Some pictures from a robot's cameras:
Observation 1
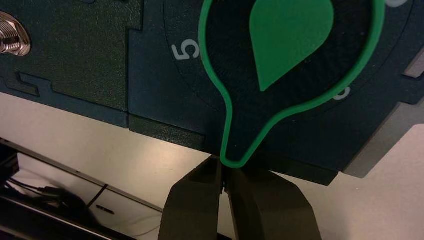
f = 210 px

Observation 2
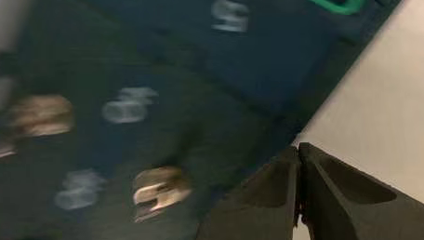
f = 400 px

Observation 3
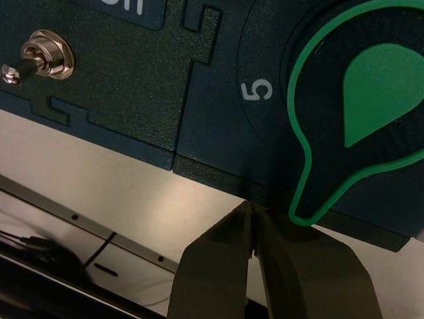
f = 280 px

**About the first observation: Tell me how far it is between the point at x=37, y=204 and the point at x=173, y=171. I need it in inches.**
About 10.3 in, straight-line.

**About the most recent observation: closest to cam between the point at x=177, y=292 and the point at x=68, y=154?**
It looks like the point at x=177, y=292 is nearer.

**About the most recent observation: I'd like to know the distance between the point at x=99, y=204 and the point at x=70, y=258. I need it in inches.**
They're about 11.3 in apart.

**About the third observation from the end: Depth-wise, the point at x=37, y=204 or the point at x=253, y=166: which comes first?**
The point at x=253, y=166 is the nearer one.

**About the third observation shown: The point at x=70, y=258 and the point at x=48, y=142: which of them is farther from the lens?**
It's the point at x=70, y=258.

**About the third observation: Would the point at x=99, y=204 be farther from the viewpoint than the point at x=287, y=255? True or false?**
True

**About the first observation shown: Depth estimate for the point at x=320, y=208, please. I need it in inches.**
About 9.0 in from the camera.

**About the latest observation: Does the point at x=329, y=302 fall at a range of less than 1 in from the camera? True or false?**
False

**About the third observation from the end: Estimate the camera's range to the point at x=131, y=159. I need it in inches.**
The point at x=131, y=159 sits about 9.6 in away.

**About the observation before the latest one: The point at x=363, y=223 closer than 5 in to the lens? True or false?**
True

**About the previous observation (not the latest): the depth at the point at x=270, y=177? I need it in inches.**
4.1 in from the camera.

